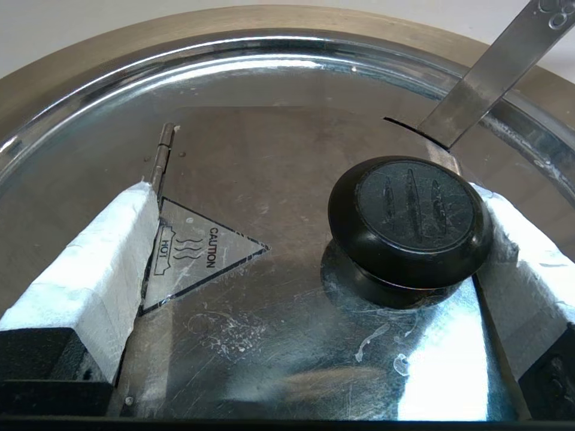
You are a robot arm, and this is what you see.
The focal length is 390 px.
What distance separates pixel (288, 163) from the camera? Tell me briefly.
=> Maybe 159 mm.
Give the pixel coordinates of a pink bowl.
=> I don't see any pink bowl in this image.
